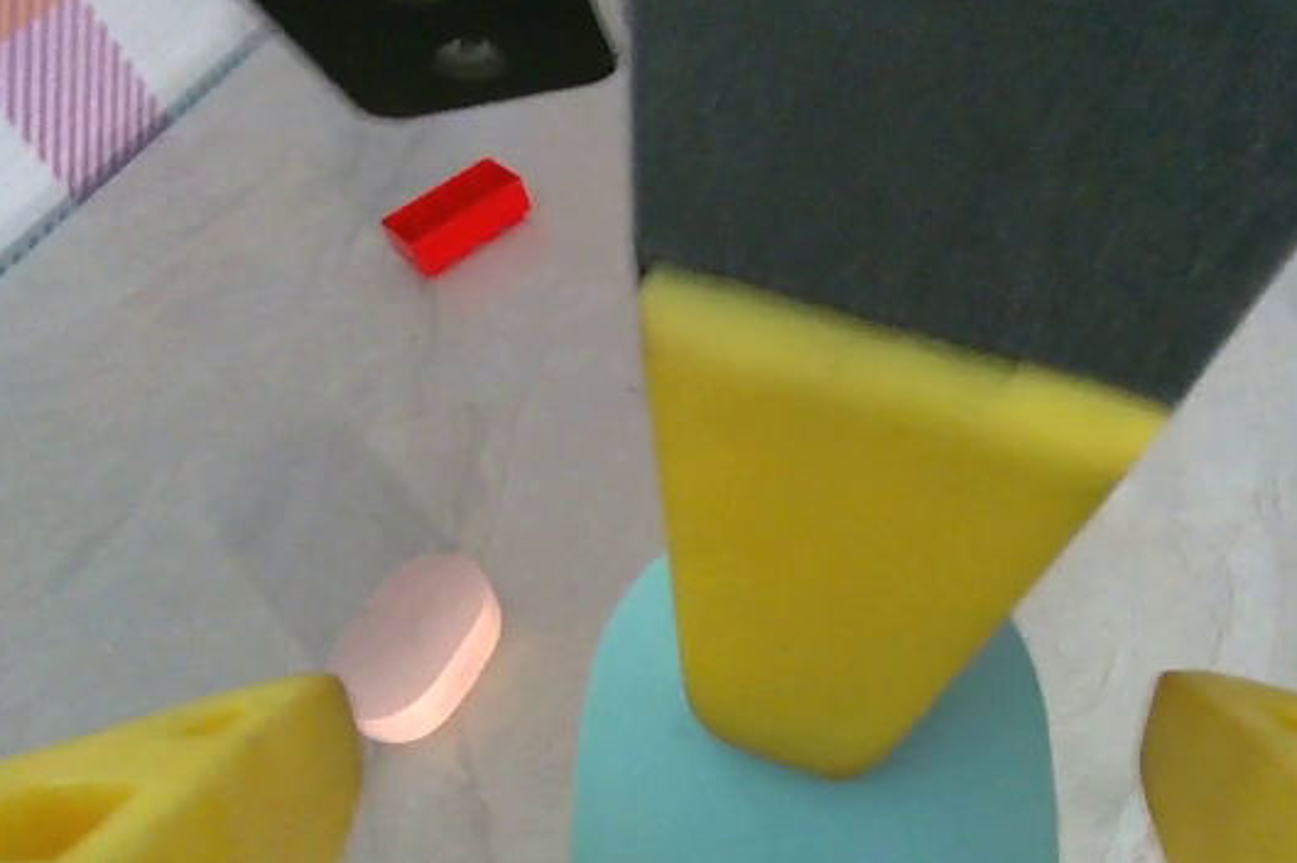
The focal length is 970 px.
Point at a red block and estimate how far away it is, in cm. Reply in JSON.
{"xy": [457, 216], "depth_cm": 45.0}
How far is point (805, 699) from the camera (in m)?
0.072
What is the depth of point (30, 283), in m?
0.502
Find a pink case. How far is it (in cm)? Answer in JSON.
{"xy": [418, 646], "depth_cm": 29.5}
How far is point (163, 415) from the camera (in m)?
0.418
